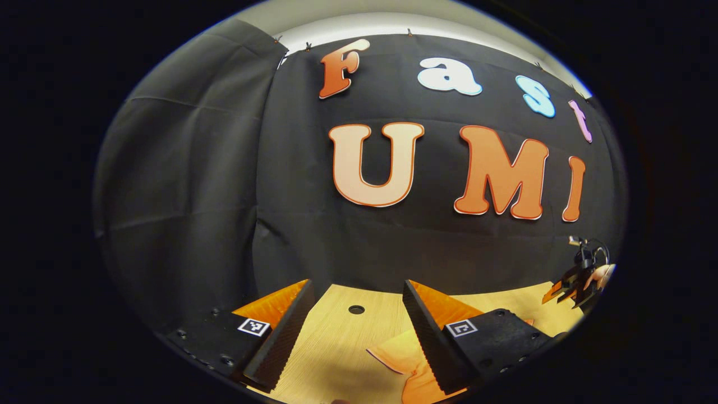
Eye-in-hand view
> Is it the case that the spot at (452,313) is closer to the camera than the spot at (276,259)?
yes
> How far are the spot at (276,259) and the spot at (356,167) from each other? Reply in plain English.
The distance of the spot at (276,259) from the spot at (356,167) is about 52.8 cm.
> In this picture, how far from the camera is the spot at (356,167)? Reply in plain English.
Relative to the camera, the spot at (356,167) sits at a depth of 60.7 cm.
